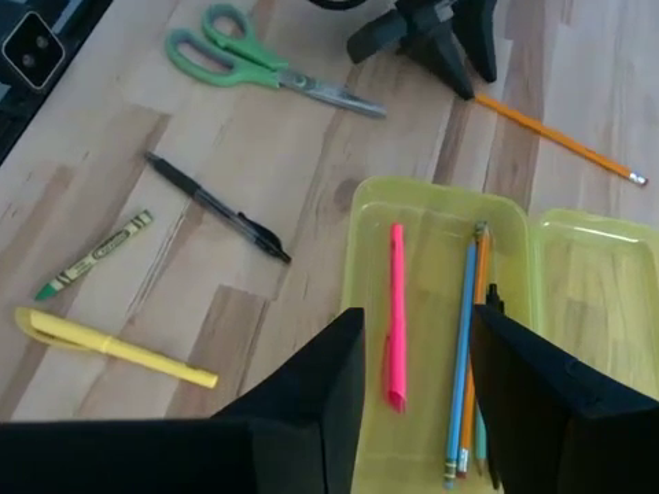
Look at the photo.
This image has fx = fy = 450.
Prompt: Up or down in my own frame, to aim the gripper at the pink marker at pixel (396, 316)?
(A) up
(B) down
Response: (B) down

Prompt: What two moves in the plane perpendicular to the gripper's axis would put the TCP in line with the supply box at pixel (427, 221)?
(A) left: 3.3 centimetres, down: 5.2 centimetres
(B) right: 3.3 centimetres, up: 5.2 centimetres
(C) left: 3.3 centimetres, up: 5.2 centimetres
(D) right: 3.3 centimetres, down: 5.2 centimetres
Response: (D) right: 3.3 centimetres, down: 5.2 centimetres

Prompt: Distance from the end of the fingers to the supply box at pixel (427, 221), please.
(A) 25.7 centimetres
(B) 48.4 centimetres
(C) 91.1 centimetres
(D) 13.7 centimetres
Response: (A) 25.7 centimetres

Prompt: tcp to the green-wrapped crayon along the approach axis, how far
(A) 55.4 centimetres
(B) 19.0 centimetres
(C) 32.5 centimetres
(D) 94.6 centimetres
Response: (B) 19.0 centimetres

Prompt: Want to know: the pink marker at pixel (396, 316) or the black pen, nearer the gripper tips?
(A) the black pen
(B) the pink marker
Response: (B) the pink marker

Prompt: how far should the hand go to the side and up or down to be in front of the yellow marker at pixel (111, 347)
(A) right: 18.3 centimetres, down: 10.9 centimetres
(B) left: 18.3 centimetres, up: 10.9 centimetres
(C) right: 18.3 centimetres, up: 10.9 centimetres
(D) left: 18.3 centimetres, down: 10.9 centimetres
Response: (D) left: 18.3 centimetres, down: 10.9 centimetres

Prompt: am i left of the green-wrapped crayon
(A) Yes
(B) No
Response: (B) No

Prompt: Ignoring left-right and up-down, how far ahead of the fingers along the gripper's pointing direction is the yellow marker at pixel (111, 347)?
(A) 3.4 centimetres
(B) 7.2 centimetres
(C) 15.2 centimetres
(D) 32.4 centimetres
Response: (C) 15.2 centimetres

